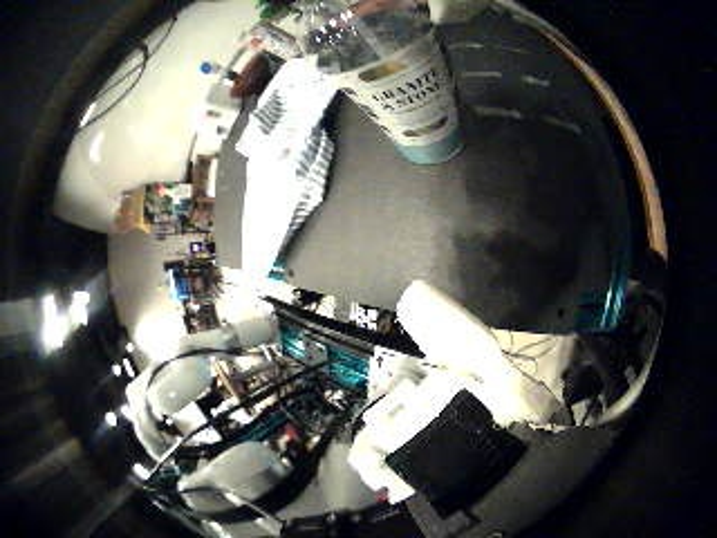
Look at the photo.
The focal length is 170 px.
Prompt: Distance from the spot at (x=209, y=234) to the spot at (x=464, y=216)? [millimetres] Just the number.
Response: 4219

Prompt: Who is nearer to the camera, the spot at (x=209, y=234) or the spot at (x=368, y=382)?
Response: spot at (x=368, y=382)

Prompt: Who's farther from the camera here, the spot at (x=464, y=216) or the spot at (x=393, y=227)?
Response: spot at (x=393, y=227)

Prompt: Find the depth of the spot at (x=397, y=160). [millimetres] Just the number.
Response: 162

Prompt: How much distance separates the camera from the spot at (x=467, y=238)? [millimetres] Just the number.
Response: 136

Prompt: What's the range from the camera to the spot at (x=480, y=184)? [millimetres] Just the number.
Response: 121

